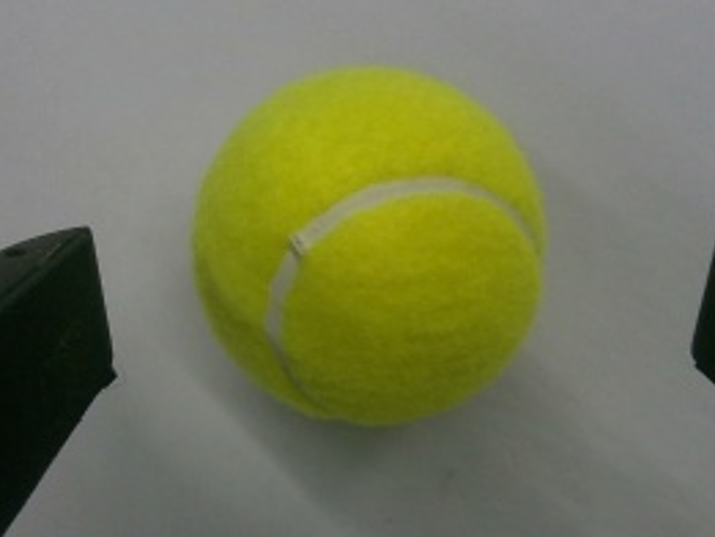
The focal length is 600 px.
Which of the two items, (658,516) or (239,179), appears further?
(658,516)

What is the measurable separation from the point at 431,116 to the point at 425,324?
0.108 ft

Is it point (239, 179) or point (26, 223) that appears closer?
point (239, 179)

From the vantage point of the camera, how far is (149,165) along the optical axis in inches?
6.38

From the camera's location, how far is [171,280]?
151 millimetres

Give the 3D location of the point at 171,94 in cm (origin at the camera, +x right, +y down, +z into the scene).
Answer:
(-5.3, -5.0, 17.0)

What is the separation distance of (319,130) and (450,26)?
0.103 m

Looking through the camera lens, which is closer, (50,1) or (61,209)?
(61,209)

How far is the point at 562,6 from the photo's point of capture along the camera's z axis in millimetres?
177

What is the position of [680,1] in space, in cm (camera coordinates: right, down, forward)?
(9.7, -8.1, 17.6)

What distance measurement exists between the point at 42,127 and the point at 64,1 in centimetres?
4.5

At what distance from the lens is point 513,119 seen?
0.540 ft

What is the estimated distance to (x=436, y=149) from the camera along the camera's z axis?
0.299 ft

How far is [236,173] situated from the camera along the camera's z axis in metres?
0.095

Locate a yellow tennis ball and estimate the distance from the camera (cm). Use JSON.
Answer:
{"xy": [371, 245], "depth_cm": 8.6}

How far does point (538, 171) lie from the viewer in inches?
6.27

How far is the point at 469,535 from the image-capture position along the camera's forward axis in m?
0.131

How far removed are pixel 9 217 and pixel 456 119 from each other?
0.126 meters
